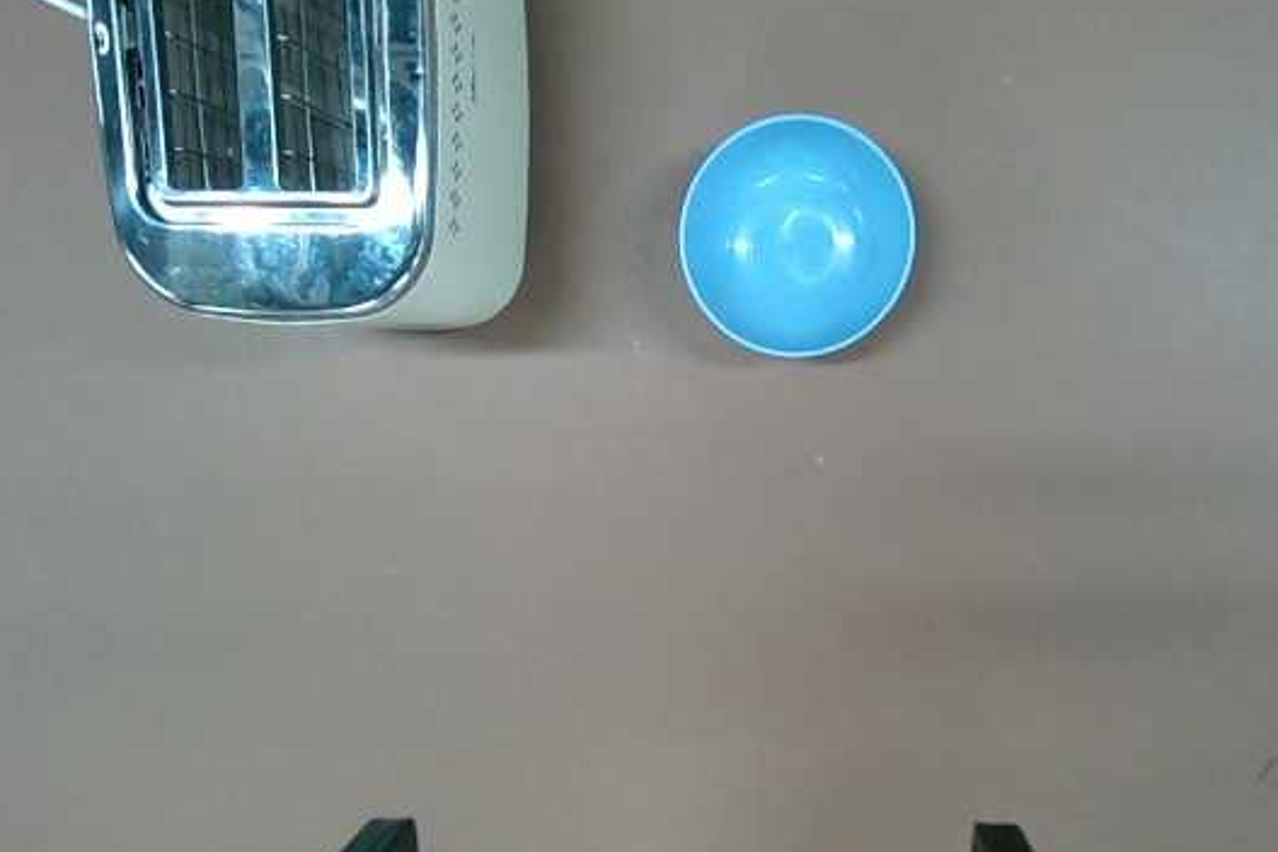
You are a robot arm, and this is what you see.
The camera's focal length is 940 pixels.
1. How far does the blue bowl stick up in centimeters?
4.6 cm
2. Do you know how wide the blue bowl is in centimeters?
13.5 cm
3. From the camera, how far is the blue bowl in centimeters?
56.9 cm
